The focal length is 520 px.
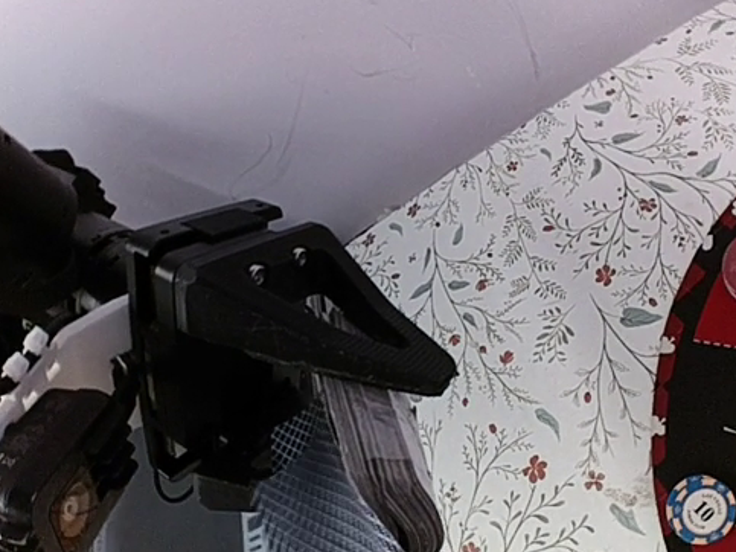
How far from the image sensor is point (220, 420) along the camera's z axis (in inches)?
7.06

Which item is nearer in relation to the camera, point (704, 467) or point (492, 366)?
point (704, 467)

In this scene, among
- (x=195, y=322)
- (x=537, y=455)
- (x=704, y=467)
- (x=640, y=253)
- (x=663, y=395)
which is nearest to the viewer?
(x=195, y=322)

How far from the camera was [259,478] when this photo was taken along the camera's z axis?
0.169 meters

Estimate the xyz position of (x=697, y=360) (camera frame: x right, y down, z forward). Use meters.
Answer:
(0.222, 0.055, 0.300)

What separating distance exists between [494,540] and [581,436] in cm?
9.7

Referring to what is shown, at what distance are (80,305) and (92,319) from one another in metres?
0.051

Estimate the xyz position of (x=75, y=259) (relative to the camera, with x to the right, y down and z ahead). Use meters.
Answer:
(-0.120, -0.008, 0.190)

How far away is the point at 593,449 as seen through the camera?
32.0 cm

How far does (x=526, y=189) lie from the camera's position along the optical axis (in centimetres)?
49.1

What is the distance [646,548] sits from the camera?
25.9 cm

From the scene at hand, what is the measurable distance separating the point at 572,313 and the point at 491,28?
341mm

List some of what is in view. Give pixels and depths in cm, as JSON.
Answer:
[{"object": "deck", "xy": [378, 464], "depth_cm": 11.2}]

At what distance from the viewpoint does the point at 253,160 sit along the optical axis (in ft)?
1.993

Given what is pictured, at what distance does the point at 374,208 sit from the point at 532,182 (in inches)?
9.50

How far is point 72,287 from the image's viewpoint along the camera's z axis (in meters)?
0.190

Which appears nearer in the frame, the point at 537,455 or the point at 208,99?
the point at 537,455

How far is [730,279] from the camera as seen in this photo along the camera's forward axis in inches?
12.01
